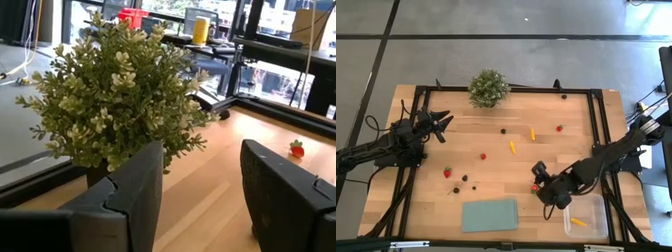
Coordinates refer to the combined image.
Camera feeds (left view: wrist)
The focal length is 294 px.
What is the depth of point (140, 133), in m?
0.276
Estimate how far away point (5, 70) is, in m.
2.577
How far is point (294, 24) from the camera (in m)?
1.111
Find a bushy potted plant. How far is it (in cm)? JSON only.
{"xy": [115, 92], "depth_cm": 26.0}
